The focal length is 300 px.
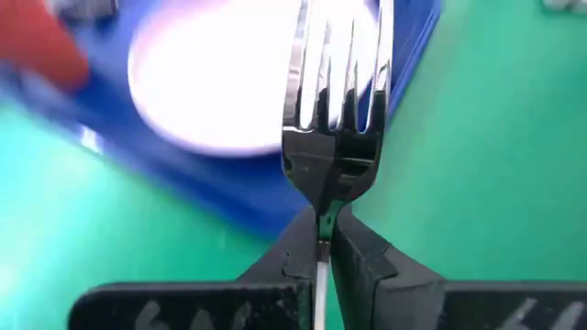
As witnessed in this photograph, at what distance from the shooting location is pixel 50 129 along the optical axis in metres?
0.305

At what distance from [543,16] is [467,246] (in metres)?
0.280

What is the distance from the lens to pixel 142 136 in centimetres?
29.0

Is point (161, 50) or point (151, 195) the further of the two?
point (161, 50)

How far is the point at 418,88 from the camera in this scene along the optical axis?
0.291 m

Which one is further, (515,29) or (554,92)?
(515,29)

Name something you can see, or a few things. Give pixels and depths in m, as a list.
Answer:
- fork [335, 119]: 0.080 m

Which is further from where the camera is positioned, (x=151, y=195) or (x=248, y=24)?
(x=248, y=24)

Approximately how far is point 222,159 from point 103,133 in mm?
131

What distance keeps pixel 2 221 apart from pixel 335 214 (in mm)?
326

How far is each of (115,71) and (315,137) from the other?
34.4 centimetres

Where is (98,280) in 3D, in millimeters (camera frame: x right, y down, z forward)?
(-157, 90, 234)

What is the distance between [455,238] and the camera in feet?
0.742

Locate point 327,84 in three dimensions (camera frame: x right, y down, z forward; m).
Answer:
(0.009, -0.023, 0.082)

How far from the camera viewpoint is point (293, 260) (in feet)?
0.215

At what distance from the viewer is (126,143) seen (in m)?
0.285

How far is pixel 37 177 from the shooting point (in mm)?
280

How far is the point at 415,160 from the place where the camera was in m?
0.257
